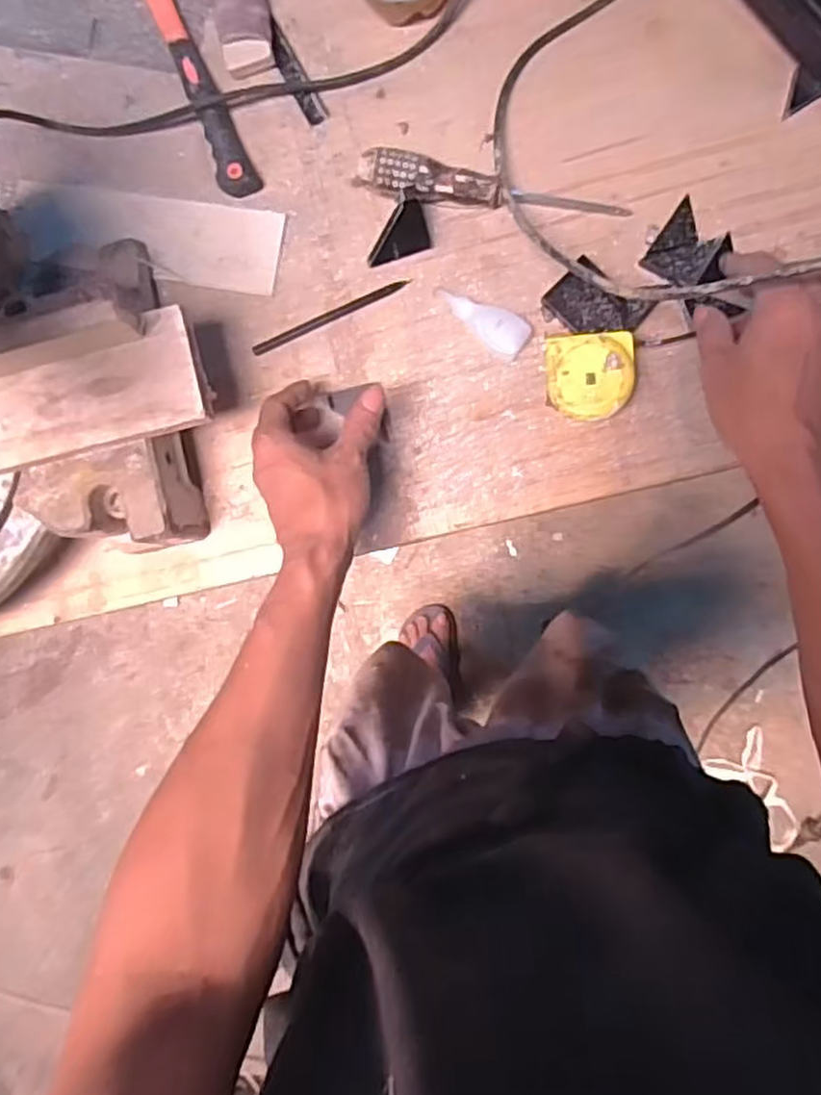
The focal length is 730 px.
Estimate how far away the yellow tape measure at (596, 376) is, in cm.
56.8
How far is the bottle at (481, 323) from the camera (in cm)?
59.1
